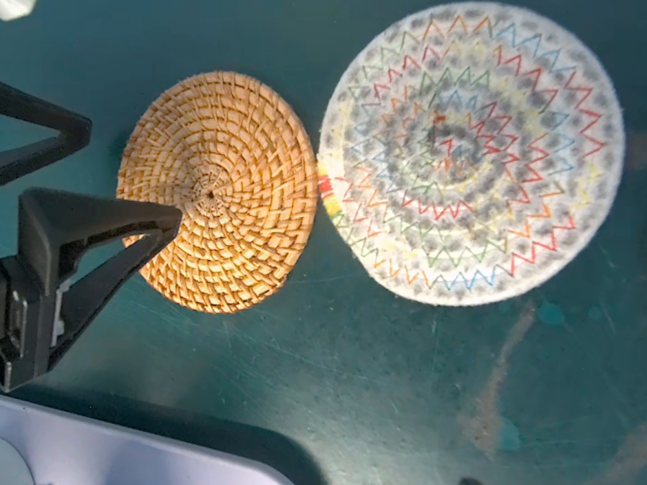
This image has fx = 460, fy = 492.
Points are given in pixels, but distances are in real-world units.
Between the spot at 260,202 and the spot at 524,369, the distance is 12.0 centimeters.
The direct distance between the spot at 411,429 and the spot at 218,217 works out to 11.9 centimeters.
The scene depth at the spot at 211,56 is 21.7 centimeters.
From the viewpoint of this photo, the spot at 218,217 is 21.3 centimeters away.
As the crow flies, the spot at 298,369 to the spot at 181,37 is 15.9 centimeters.
Seen from the camera, the spot at 411,429 lies at a depth of 19.8 centimeters.
